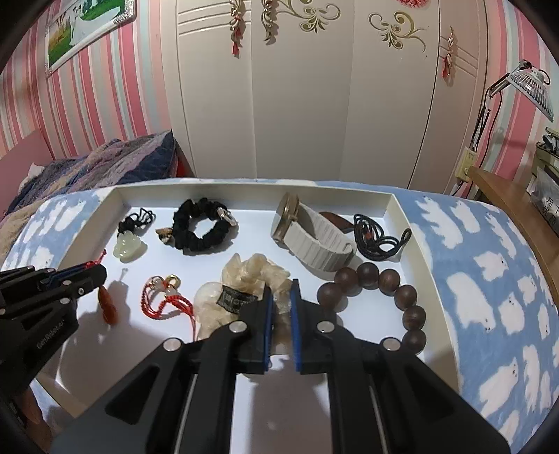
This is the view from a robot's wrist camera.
Question: what depth is the point at (202, 321) at
[A] 99 mm [B] 61 mm [C] 37 mm
Answer: A

Question: Is the point at (144, 264) farther from the camera than the point at (139, 335)?
[A] No [B] Yes
Answer: B

Question: Please tell me the depth of the gourd pendant near (107, 305) as seen from the camera.
[A] 219 mm [B] 77 mm [C] 130 mm
Answer: C

Question: Who is nearer to the camera, the point at (160, 271) or the cream scrunchie near (245, 279)?
[A] the cream scrunchie near (245, 279) [B] the point at (160, 271)
Answer: A

Question: Which one's further back, the point at (390, 167) or the point at (224, 51)?
[A] the point at (390, 167) [B] the point at (224, 51)
Answer: A

Question: Calculate the distance from the cream scrunchie near (245, 279) to the gourd pendant near (107, 305).
[A] 312 mm [B] 134 mm [C] 204 mm
Answer: B

Question: Please determine how far apart the point at (202, 321) and the point at (139, 335) are.
[A] 139 mm [B] 79 mm
Answer: B

Question: what depth is the point at (231, 203) at
[A] 347 mm [B] 218 mm [C] 137 mm [D] 86 mm
Answer: B

